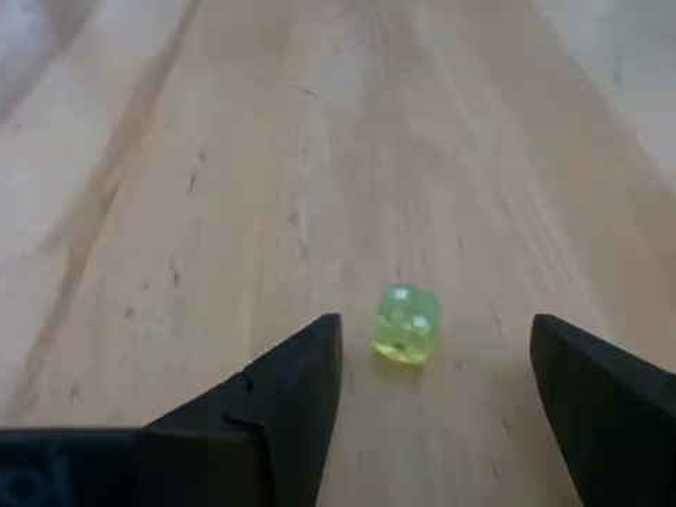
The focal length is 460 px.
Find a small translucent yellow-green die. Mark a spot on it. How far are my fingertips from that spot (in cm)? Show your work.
Where the fingertips would meet: pixel (434, 331), depth ≈ 10.9 cm
Small translucent yellow-green die: pixel (407, 324), depth ≈ 10.4 cm
Ahead = object depth - fingertip depth = 10.4 - 10.9 = -0.5 cm
Right of the fingertips ≈ -0.7 cm
Down from the fingertips ≈ -0.2 cm
Straight-line distance = √(ahead² + right² + down²) = √((-0.5)² + (-0.7)² + (-0.2)²) = 0.9 cm
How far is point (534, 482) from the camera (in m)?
0.094
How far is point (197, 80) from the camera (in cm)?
18.6
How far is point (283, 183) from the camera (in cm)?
14.8
